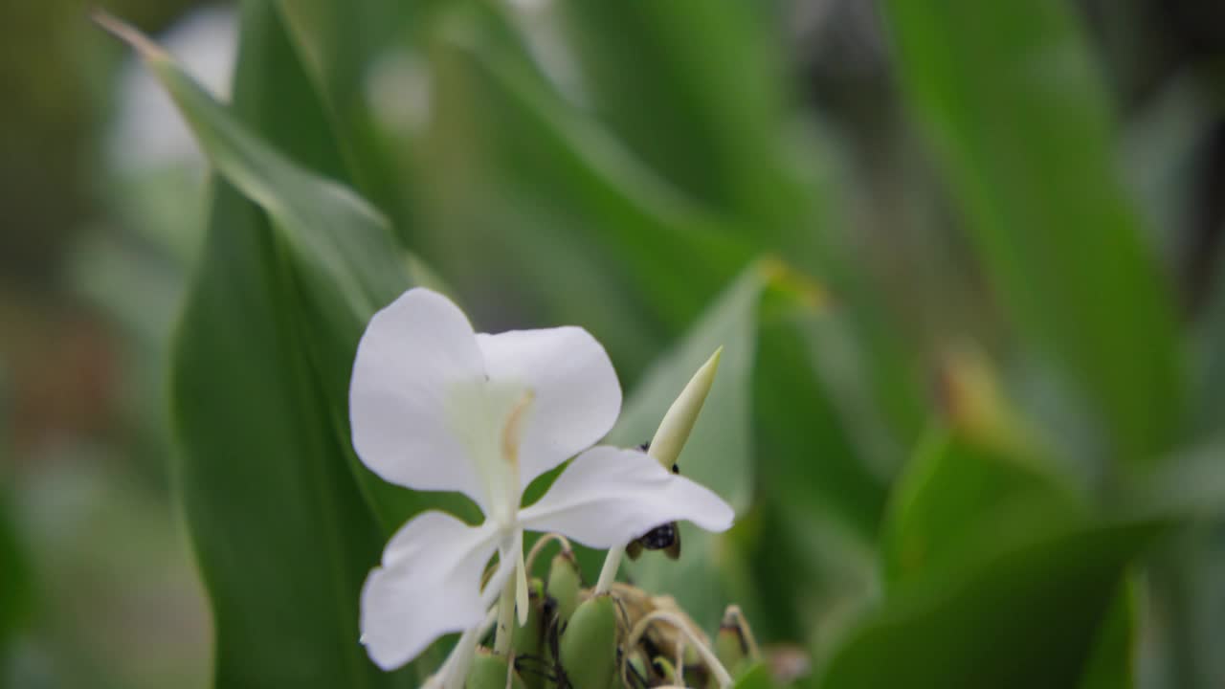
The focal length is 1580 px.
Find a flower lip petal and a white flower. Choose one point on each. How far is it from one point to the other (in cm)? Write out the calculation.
Flower lip petal: at (415, 393), depth ≈ 35.5 cm
White flower: at (493, 458), depth ≈ 36.4 cm
Difference across the image ≈ 2.3 cm
Depth difference = 36.4 - 35.5 = 0.9 cm
Total distance = √(difference across the image² + depth difference²) = √(2.3² + 0.9²) = 2.5 cm
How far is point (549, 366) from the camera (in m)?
0.360
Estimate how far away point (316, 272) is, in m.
0.467
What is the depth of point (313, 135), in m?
0.539
